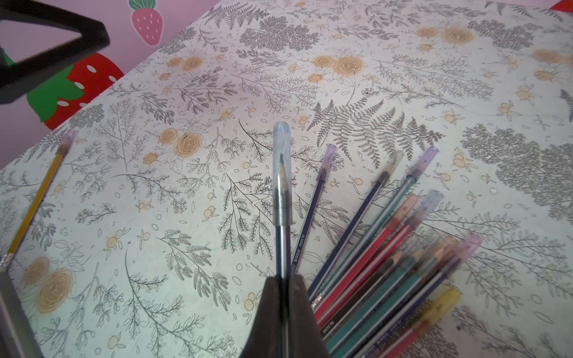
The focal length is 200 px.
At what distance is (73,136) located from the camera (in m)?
0.325

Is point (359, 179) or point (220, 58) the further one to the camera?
point (220, 58)

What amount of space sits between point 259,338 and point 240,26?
49.1cm

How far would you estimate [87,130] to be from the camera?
1.077ft

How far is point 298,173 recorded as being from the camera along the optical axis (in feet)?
0.779

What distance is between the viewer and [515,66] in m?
0.269

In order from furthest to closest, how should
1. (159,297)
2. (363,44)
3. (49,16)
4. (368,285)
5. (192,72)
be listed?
(192,72) → (363,44) → (159,297) → (368,285) → (49,16)

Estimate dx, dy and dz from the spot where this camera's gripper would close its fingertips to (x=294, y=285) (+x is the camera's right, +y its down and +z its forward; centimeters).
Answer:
(0.4, -0.7, -1.0)

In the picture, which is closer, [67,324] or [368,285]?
[368,285]

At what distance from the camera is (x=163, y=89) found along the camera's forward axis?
349mm

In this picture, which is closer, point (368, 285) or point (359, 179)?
point (368, 285)

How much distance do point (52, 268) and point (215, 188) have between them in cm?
19.7

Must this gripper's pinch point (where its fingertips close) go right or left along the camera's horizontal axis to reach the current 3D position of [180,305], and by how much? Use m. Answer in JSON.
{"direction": "left", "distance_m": 0.098}

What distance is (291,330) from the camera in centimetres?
6.7

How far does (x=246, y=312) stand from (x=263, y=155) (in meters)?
0.158

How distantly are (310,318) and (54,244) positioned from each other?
0.331 metres

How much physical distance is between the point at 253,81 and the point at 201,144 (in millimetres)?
131

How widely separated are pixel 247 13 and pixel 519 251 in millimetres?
549

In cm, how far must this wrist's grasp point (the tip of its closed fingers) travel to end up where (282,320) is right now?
1.4

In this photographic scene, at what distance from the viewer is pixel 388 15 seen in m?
0.362

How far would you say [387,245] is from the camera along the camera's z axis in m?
0.183

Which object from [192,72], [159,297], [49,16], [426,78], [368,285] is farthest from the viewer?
[192,72]

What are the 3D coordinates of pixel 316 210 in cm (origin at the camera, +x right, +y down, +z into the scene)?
(3.6, 3.4, 21.5)

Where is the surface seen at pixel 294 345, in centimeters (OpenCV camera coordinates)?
(0.3, 4.8, 6.1)

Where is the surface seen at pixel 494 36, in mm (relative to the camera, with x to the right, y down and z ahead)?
(318, -195, 301)

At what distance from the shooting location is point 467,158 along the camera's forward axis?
21.9 centimetres

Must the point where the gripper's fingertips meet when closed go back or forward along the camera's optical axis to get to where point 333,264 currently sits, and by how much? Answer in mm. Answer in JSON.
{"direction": "forward", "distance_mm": 91}
